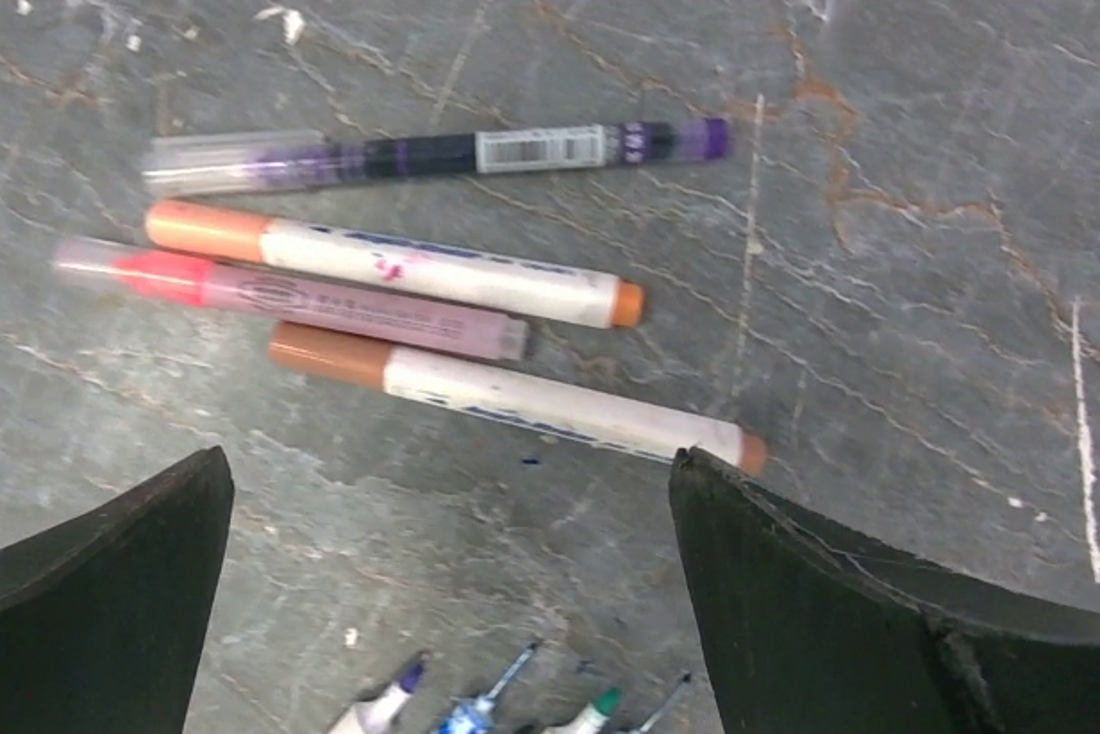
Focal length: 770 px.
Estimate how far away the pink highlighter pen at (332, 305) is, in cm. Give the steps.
Actual size: about 12.1 cm
Opposite edges: (54, 255), (524, 341)
Size in pixels = sqrt((524 - 54)^2 + (341 - 255)^2) = 478 px
Depth = focal length * actual size / size in pixels = 770 * 12.1 / 478 = 19.5 cm
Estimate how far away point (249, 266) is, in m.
0.20
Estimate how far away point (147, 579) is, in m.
0.11
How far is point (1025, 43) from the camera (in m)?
0.18
